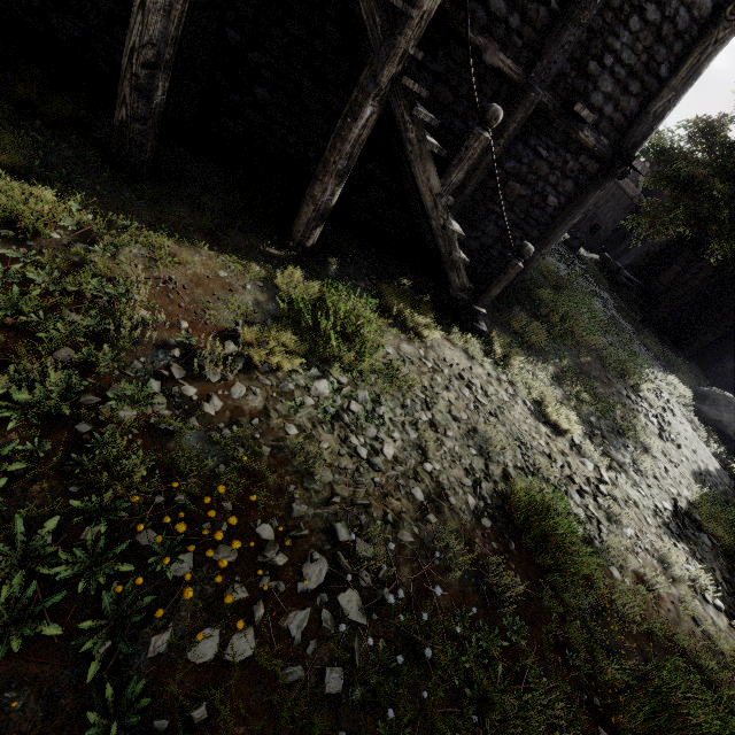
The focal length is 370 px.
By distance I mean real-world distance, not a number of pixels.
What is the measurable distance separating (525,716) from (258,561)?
2352 millimetres

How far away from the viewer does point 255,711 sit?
2061mm

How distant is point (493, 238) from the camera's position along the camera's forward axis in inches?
330

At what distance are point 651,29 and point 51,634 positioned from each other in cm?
1027

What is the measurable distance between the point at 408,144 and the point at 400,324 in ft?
8.38

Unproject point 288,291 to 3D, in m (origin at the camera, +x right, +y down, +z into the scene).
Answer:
(-1.04, -1.01, 4.88)

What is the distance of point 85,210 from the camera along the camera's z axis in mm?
4012

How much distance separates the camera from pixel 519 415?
6.11 metres

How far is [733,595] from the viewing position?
5.81 meters

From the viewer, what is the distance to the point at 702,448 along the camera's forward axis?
9.59m

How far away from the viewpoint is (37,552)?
2.00 m

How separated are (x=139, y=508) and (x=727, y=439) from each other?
15332mm

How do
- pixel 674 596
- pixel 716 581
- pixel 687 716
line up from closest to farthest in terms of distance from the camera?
1. pixel 687 716
2. pixel 674 596
3. pixel 716 581

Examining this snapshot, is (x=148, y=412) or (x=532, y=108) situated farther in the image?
(x=532, y=108)

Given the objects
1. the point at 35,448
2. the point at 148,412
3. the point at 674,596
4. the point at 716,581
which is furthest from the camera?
the point at 716,581

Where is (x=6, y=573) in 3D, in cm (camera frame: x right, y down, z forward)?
(-189, 108, 192)

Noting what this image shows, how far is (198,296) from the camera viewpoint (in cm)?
402

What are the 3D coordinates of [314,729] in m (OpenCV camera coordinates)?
(-0.30, 2.07, 2.10)

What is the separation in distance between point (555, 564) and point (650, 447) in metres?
5.41

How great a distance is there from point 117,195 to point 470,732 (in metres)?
6.20

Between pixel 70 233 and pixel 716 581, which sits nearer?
pixel 70 233

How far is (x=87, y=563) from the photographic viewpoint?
6.82 ft

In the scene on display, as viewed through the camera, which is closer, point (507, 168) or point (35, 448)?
point (35, 448)
